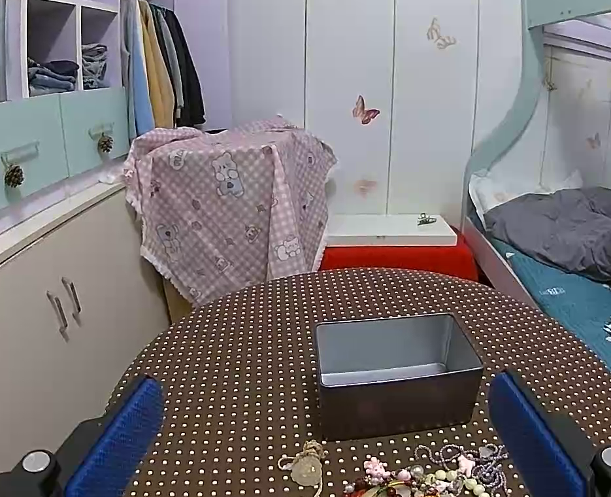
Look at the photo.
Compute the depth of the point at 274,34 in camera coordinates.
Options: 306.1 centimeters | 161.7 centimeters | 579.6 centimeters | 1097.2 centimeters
161.7 centimeters
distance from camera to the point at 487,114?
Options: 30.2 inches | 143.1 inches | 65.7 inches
65.7 inches
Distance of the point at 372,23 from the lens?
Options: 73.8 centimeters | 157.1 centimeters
157.1 centimeters
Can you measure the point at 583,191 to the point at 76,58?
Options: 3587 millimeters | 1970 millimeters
1970 millimeters
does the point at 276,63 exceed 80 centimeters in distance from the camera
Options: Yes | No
Yes
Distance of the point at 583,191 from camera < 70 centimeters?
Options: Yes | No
No
